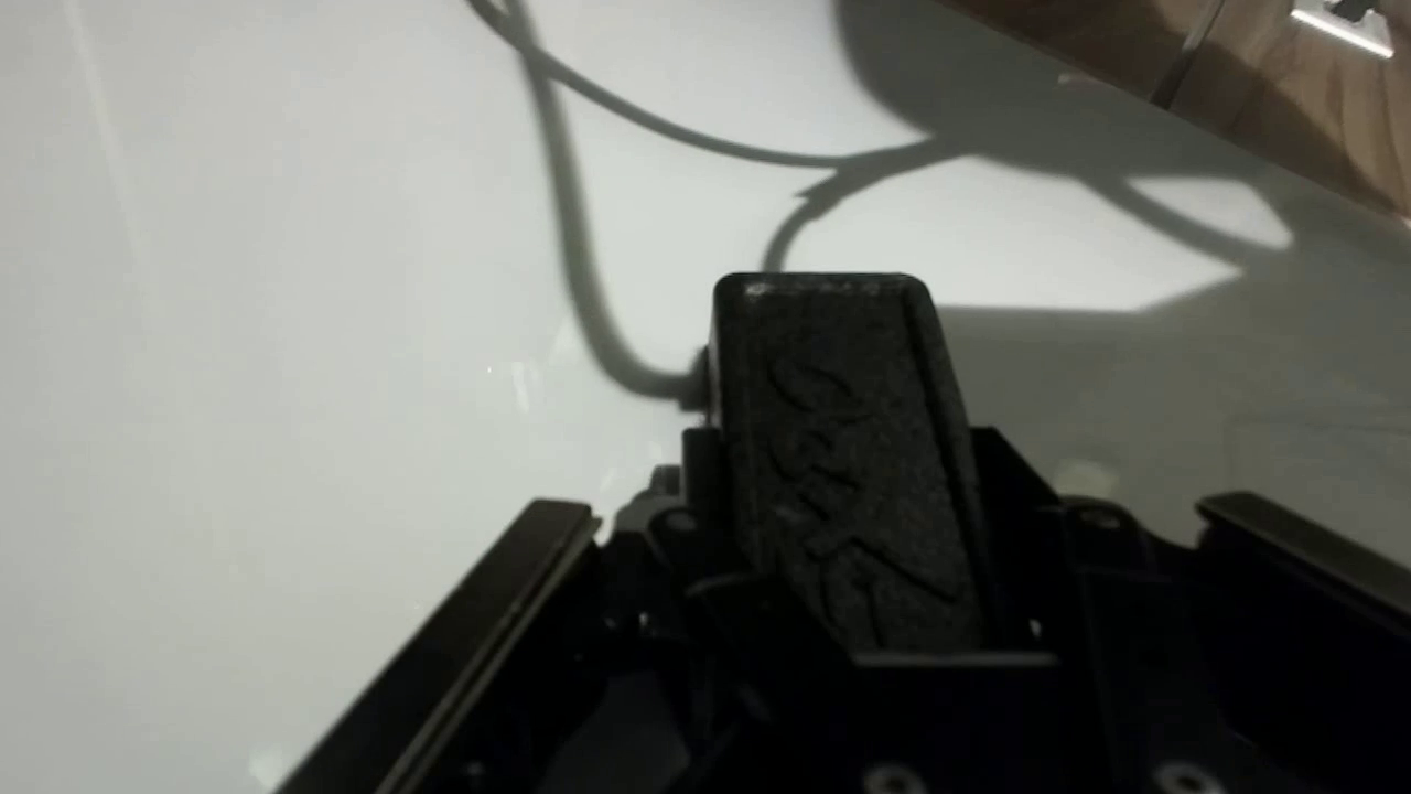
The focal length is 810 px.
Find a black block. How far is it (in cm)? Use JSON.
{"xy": [838, 398], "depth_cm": 15.6}
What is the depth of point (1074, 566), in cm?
11.1
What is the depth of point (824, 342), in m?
0.164
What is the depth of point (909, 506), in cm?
14.2
